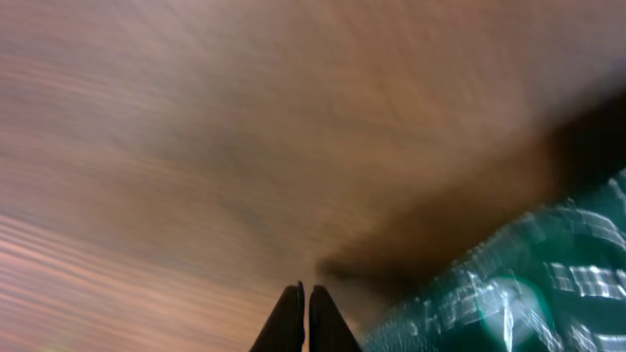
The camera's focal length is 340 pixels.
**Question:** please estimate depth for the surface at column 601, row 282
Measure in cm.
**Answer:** 7.7

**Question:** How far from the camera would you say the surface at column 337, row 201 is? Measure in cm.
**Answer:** 9.1

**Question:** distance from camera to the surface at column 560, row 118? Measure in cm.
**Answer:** 7.0

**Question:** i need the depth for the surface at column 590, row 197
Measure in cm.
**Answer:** 7.6

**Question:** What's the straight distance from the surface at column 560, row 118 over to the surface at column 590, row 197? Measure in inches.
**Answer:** 0.8

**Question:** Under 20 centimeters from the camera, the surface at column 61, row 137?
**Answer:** yes

